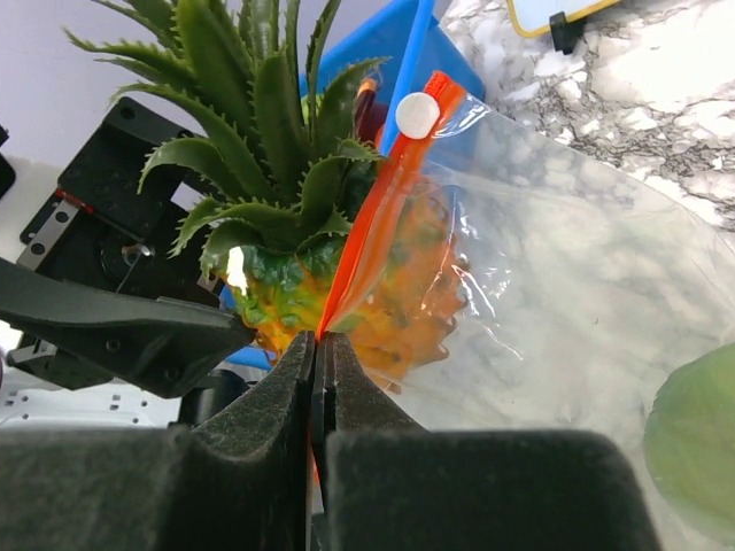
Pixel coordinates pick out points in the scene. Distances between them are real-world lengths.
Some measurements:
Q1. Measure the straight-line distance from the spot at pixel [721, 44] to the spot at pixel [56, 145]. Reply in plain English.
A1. Approximately 697 mm.

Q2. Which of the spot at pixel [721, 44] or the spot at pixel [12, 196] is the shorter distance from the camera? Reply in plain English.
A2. The spot at pixel [12, 196] is the nearer one.

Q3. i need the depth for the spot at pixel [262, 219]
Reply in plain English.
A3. Close to 171 mm.

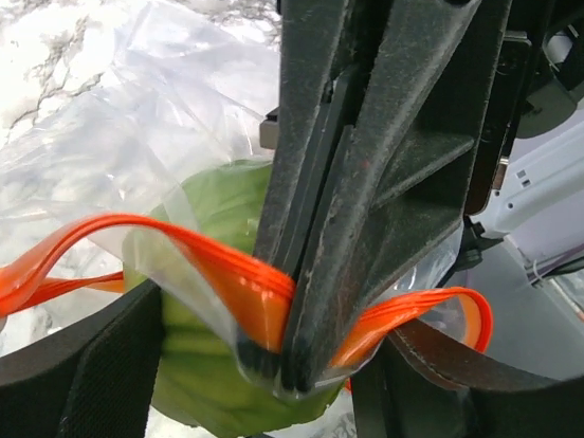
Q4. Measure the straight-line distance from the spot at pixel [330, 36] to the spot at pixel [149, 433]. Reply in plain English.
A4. Approximately 348 mm.

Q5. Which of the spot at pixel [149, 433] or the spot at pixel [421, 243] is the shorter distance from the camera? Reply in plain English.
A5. The spot at pixel [421, 243] is the nearer one.

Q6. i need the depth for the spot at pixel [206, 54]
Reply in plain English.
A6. Close to 590 mm.

